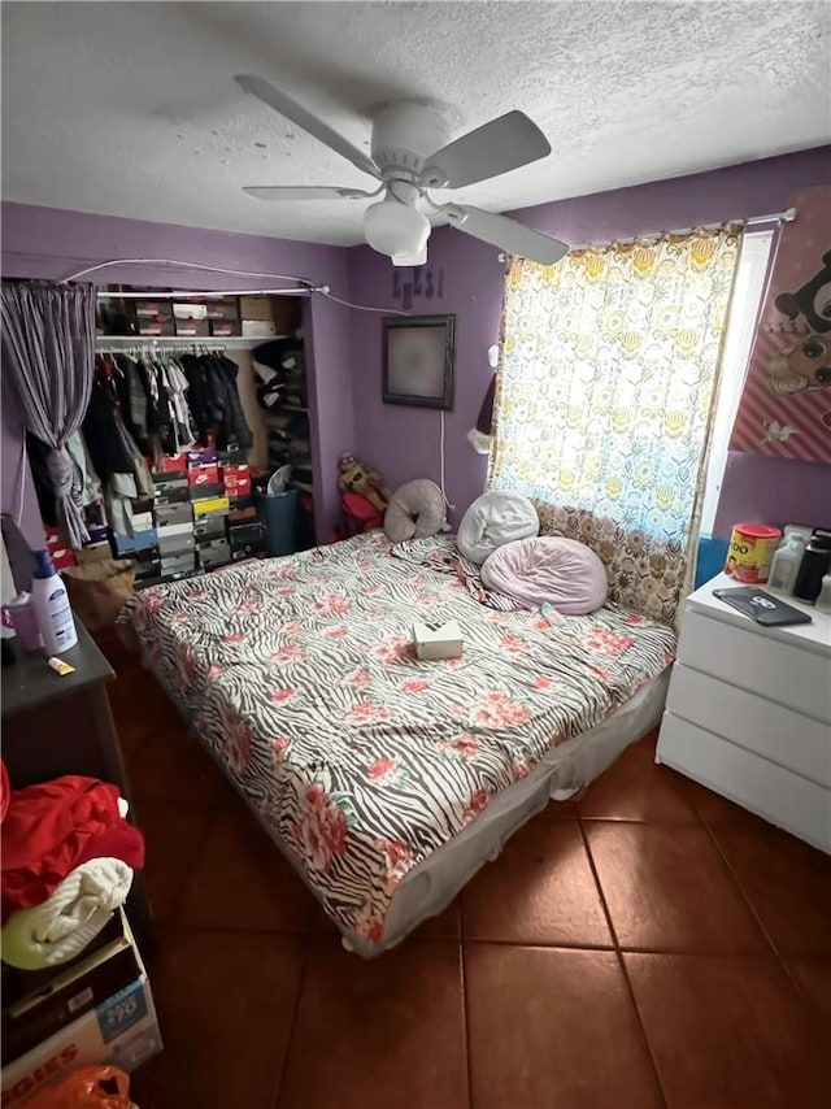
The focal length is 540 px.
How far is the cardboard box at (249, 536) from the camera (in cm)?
407.0
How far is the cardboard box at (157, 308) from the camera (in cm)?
327.3
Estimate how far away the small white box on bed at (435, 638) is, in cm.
214.6
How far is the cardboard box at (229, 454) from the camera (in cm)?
382.0
